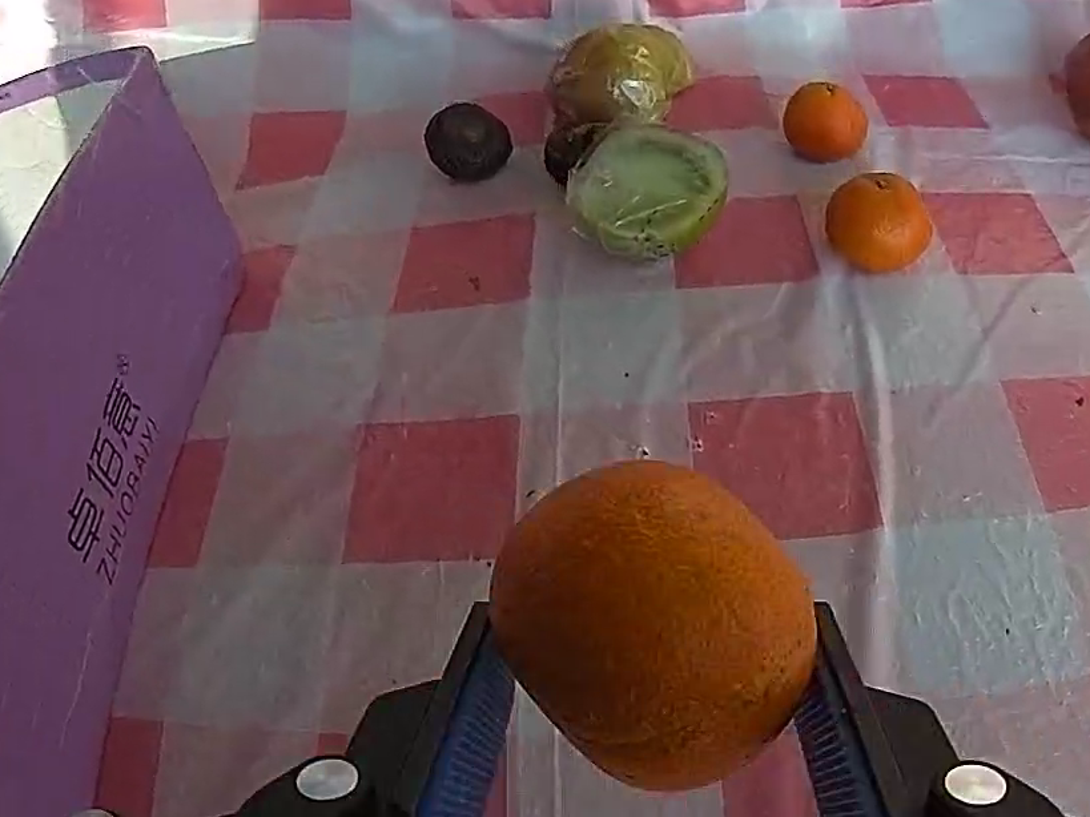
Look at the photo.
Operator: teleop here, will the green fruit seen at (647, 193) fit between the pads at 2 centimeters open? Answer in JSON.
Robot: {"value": false}
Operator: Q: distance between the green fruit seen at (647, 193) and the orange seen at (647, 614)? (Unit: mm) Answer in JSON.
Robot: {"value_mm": 235}
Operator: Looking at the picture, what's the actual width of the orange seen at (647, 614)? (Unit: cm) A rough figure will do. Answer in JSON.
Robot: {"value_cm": 4}
